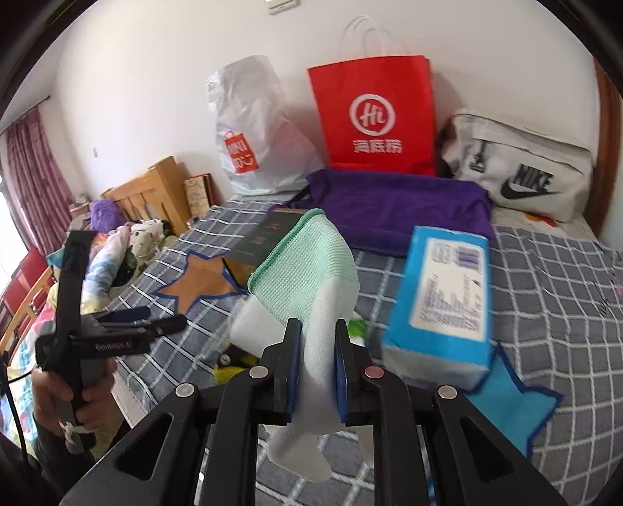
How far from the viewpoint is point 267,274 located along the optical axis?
0.151 metres

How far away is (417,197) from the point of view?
0.407 m

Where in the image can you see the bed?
(545, 280)

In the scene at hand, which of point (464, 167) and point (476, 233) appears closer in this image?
point (476, 233)

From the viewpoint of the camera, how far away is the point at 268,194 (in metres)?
0.546

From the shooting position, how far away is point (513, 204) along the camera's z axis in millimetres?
331

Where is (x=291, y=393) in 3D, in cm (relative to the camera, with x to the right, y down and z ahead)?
(-0.8, 4.3, 7.3)

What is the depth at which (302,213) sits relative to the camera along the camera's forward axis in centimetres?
32.9

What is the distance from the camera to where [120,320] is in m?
0.207

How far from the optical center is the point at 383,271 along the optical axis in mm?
300

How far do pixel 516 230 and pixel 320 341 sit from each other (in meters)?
0.399

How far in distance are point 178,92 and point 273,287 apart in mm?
945

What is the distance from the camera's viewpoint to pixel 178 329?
0.654ft

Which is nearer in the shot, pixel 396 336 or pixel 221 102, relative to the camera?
pixel 396 336

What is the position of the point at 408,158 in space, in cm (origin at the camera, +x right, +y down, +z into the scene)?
(18.0, -20.8, 41.1)

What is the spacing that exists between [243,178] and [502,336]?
57.3 centimetres

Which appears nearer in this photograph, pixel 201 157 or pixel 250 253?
pixel 250 253

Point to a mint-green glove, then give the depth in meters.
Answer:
[307, 272], 0.140 meters

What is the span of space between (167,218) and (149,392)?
1089 mm
